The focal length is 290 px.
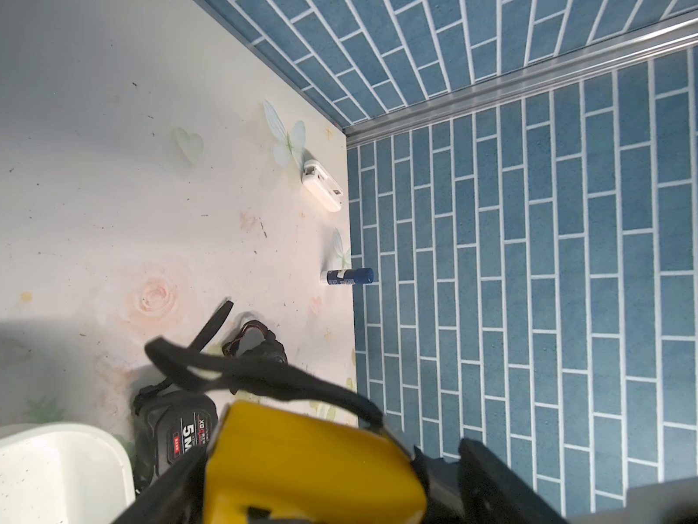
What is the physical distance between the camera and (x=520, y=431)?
0.548 m

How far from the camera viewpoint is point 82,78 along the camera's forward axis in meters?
0.231

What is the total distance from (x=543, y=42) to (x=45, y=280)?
2.227ft

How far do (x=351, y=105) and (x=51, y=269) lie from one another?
1.809 ft

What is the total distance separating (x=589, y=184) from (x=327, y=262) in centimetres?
46.4

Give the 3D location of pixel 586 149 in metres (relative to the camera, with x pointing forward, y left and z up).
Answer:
(0.522, -0.393, 0.173)

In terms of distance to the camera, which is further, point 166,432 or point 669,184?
point 669,184

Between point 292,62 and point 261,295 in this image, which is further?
point 292,62

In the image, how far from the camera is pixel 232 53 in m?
0.379

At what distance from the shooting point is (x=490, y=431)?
570 millimetres

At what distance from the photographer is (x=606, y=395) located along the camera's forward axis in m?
0.498

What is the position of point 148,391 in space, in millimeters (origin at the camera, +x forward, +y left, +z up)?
(247, 180, -108)

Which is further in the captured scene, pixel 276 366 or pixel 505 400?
pixel 505 400

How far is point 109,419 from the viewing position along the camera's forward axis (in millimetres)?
226

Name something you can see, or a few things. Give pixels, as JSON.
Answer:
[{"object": "yellow tape measure", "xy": [310, 463]}]

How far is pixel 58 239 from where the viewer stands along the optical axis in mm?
207

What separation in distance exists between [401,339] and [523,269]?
0.271 m

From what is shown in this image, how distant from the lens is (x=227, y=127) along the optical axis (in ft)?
1.186
